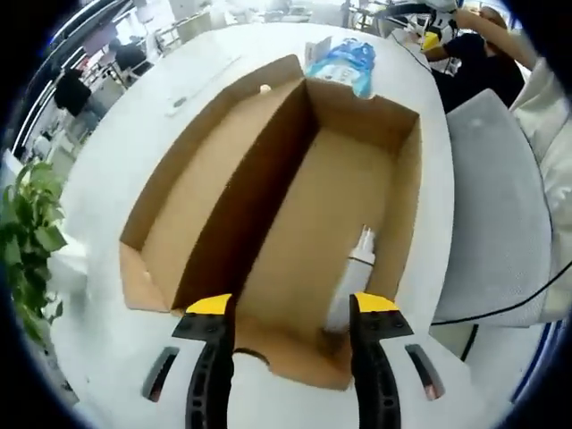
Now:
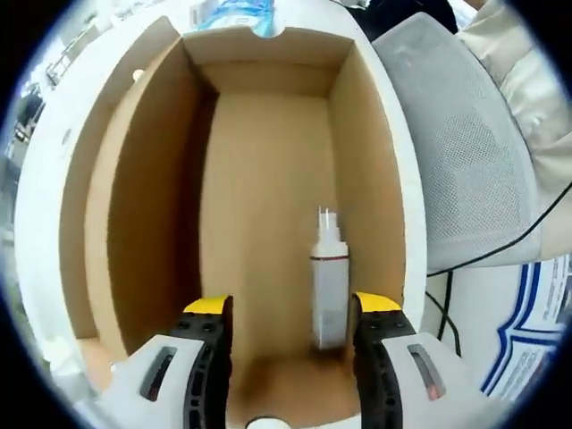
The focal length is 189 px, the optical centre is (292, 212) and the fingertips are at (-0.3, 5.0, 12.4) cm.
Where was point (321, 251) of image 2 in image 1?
[356, 254]
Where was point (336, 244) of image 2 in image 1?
[368, 253]
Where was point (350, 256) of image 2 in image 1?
[374, 266]
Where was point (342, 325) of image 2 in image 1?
[349, 317]
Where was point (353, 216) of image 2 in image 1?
[385, 238]
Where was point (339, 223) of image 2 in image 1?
[374, 241]
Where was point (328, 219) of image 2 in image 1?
[368, 235]
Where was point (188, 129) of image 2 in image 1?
[293, 144]
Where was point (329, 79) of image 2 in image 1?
[399, 139]
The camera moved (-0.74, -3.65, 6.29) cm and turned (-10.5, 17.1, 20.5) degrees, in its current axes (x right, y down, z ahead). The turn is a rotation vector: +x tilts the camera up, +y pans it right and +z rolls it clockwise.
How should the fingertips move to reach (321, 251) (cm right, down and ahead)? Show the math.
Same point in image 1: (356, 254)
Lens distortion: small
Without the rotation = (356, 254) rotated by (10.5, -17.1, -20.5) degrees = (302, 204)
Parallax in y = 204 − 251 = -47 px
Pixels from centre = 204 − 212 = -8 px
Depth = (focal length × move down − pixels from centre × move ahead) / parallax = (189 × (-3.65) − (-8) × 6.29) / (-47) = (-689.85 − (-50.32)) / (-47) = -639.53 / (-47) = 13.6 cm
Right of the camera = (x − centre x) × depth / focal length = (321 − 292) × 13.6 / 189 = 2.1 cm
Down from the camera = (y − centre y) × depth / focal length = (251 − 212) × 13.6 / 189 = 2.8 cm
From the fingertips = (right, down, depth) − fingertips = (2.1, 2.8, 13.6) − (-0.3, 5.0, 12.4) = (2.4, -2.2, 1.2) cm
Between the fingers? no
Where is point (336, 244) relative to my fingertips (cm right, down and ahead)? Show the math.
Same point in image 1: (368, 253)
Lens distortion: small
Without the rotation = (368, 253) rotated by (10.5, -17.1, -20.5) degrees = (311, 199)
Parallax in y = 199 − 244 = -45 px
Pixels from centre = 199 − 212 = -13 px
Depth = (focal length × move down − pixels from centre × move ahead) / parallax = (189 × (-3.65) − (-13) × 6.29) / (-45) = (-689.85 − (-81.77)) / (-45) = -608.08 / (-45) = 13.5 cm
Right of the camera = (x − centre x) × depth / focal length = (336 − 292) × 13.5 / 189 = 3.1 cm
Down from the camera = (y − centre y) × depth / focal length = (244 − 212) × 13.5 / 189 = 2.3 cm
From the fingertips = (right, down, depth) − fingertips = (3.1, 2.3, 13.5) − (-0.3, 5.0, 12.4) = (3.4, -2.7, 1.1) cm
Between the fingers? no
